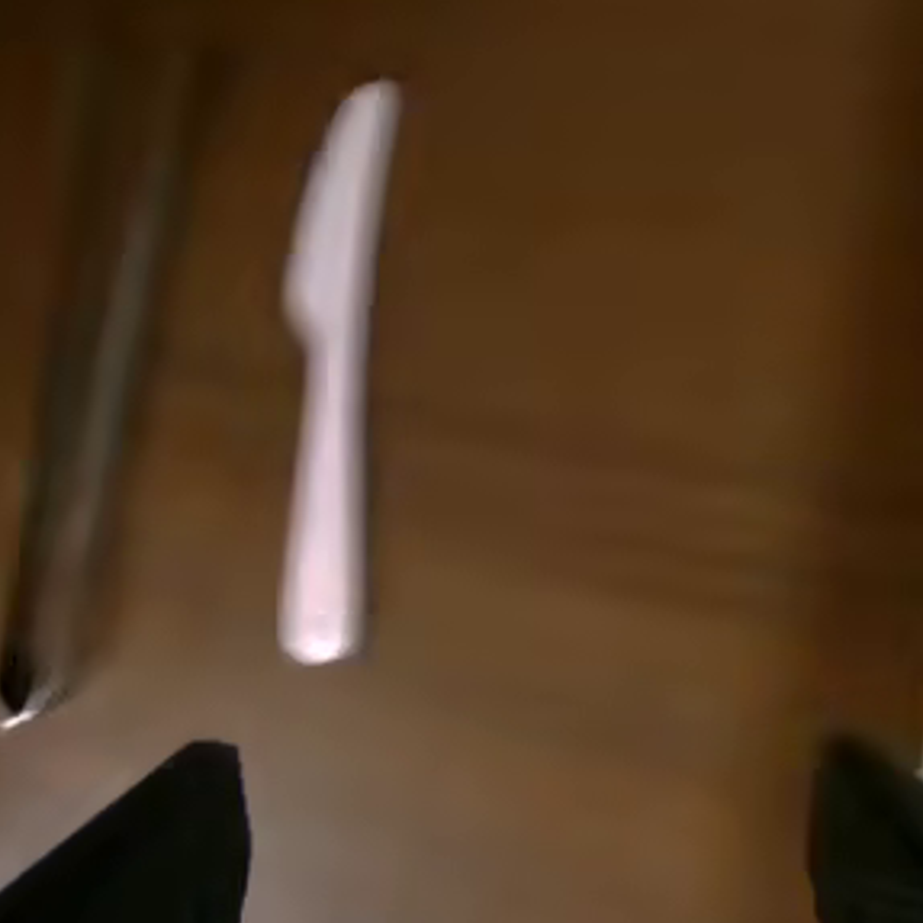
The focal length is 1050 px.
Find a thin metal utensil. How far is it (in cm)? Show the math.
Pixel: (136, 78)
Edge pixels: (37, 714), (146, 45)
Size in the image = sqrt((146 - 37)^2 + (714 - 45)^2) = 678 px
Physical size ≈ 22.4 cm
Depth = focal length * physical size / size in the image = 1050 * 22.4 / 678 = 34.7 cm
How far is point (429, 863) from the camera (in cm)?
30.0
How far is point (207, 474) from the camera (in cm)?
32.9
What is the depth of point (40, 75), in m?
0.36
